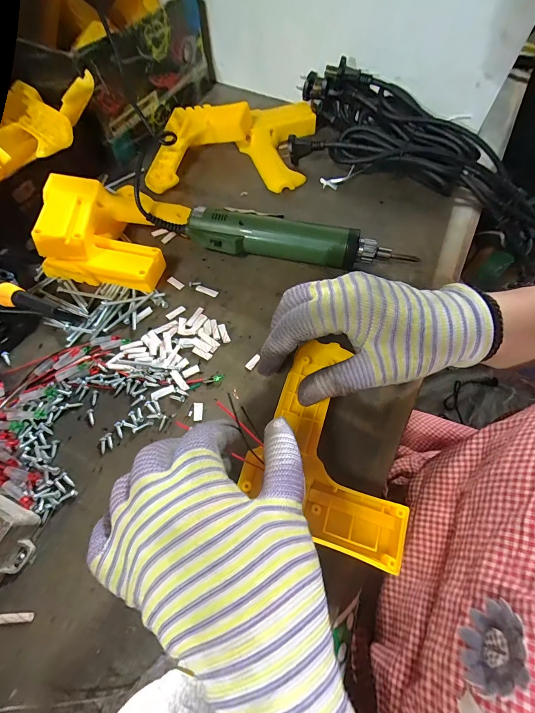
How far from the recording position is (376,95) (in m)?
0.42

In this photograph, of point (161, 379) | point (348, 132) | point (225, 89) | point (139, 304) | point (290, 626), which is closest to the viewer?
point (290, 626)

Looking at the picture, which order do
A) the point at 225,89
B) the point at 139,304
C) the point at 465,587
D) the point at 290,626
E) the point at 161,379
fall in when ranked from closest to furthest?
the point at 290,626
the point at 465,587
the point at 161,379
the point at 139,304
the point at 225,89

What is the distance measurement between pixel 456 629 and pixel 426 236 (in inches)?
14.55

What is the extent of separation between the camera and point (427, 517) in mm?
245

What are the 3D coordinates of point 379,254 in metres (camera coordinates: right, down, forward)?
(0.119, -0.109, 0.345)

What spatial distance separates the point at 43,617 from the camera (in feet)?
0.72

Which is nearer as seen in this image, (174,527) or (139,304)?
(174,527)

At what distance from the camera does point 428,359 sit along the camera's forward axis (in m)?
0.21

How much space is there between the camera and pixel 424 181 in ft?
1.35

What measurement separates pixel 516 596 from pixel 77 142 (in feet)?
1.89

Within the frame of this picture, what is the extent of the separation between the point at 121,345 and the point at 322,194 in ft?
1.02

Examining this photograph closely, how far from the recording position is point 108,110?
0.40 meters

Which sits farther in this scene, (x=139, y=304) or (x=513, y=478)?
(x=139, y=304)

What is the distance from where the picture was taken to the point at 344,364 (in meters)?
0.22

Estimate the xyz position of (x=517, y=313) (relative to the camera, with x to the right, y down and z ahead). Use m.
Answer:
(0.176, -0.030, 0.229)

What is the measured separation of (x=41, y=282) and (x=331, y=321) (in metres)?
0.33

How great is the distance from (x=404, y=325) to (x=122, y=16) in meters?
0.64

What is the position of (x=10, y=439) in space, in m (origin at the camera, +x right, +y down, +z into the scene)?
(-0.211, 0.068, 0.266)

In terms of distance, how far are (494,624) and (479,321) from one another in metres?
0.16

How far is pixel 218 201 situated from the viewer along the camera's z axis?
0.42 m

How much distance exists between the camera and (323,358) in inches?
10.80

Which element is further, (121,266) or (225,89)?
(225,89)
